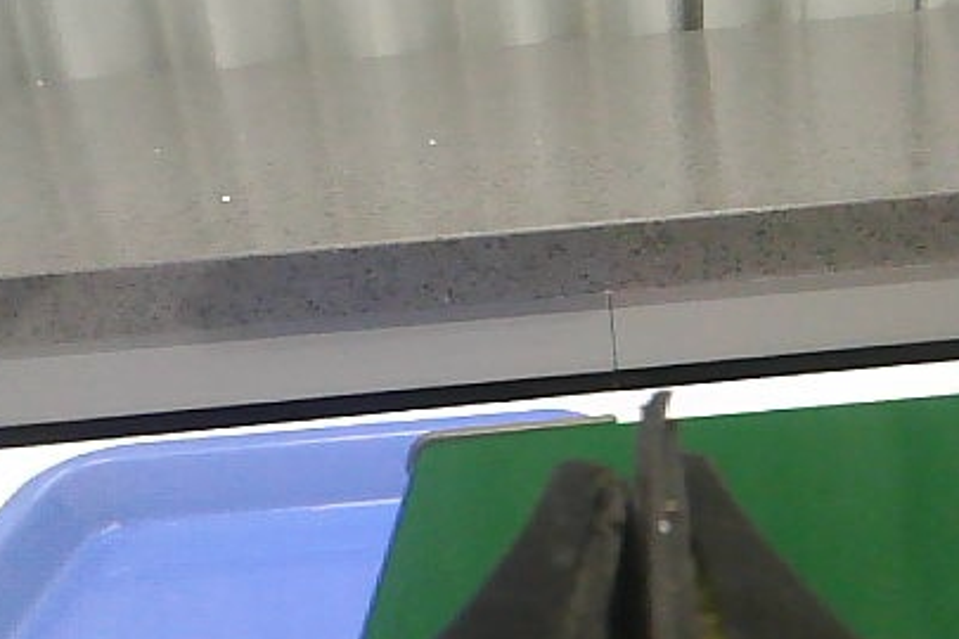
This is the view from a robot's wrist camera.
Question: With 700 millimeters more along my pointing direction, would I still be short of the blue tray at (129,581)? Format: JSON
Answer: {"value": false}

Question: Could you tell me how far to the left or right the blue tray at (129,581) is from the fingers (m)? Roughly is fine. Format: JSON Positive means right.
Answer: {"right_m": -0.21}

